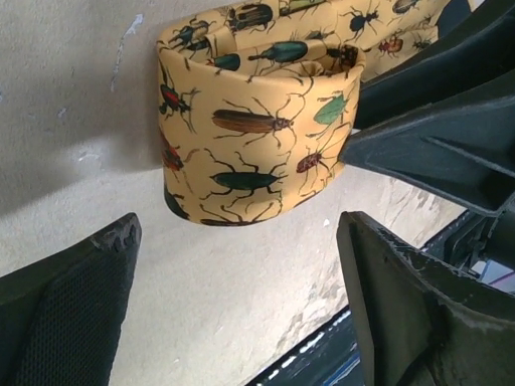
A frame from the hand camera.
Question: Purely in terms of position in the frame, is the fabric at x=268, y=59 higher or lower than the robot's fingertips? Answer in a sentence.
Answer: The fabric at x=268, y=59 is higher in the frame.

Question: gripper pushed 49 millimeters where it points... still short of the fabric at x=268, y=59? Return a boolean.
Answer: True

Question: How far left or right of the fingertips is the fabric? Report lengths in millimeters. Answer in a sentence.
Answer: The left/right displacement of the fabric relative to the tool tip is 7 millimeters right.

